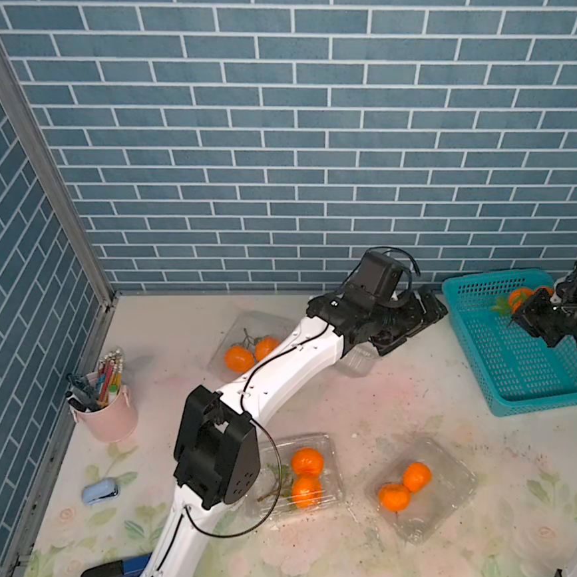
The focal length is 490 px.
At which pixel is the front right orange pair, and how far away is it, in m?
(416, 477), 0.877 m
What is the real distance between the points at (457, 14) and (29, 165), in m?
0.829
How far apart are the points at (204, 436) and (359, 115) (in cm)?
66.3
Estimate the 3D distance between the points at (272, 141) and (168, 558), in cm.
75.4
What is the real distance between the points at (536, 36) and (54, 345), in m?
1.084
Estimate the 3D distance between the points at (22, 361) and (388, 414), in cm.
72.0
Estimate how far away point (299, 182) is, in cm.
103.3
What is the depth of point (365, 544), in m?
0.850
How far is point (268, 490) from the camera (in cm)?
90.4
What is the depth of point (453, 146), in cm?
96.7
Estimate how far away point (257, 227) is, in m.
1.121
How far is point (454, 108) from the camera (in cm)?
91.7
